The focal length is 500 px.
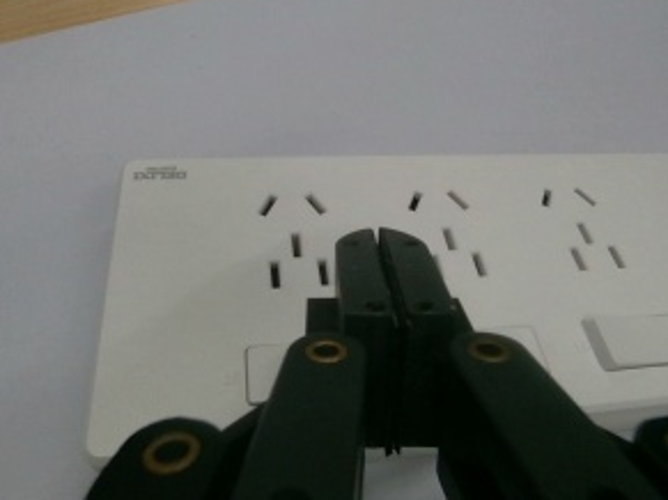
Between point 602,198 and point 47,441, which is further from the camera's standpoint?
point 602,198

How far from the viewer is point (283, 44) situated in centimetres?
22.8

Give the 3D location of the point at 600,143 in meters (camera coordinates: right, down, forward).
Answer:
(0.115, -0.046, 0.216)

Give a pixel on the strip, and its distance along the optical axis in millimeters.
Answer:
[526, 232], 148 millimeters

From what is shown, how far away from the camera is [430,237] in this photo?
0.467 ft

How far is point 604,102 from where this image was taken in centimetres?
23.5

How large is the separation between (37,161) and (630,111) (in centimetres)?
25.3

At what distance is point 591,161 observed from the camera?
17.1 cm

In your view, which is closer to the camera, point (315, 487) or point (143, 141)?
point (315, 487)

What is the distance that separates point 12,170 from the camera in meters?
0.167

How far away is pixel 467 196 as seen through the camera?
15.4 centimetres

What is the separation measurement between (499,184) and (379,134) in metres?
0.061

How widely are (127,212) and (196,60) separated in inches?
4.24

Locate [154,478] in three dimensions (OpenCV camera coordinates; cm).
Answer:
(-2.0, 2.5, 5.5)

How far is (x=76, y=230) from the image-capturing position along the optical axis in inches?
6.15

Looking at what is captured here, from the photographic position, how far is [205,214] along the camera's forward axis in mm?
136

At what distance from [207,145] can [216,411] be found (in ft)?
0.380

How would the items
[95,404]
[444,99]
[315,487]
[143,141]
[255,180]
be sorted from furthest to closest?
1. [444,99]
2. [143,141]
3. [255,180]
4. [95,404]
5. [315,487]
